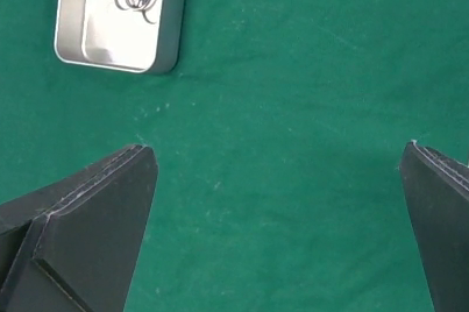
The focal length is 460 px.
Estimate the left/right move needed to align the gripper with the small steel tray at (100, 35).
About 5.3 in left, I think.

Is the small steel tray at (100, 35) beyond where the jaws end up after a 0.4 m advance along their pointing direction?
no

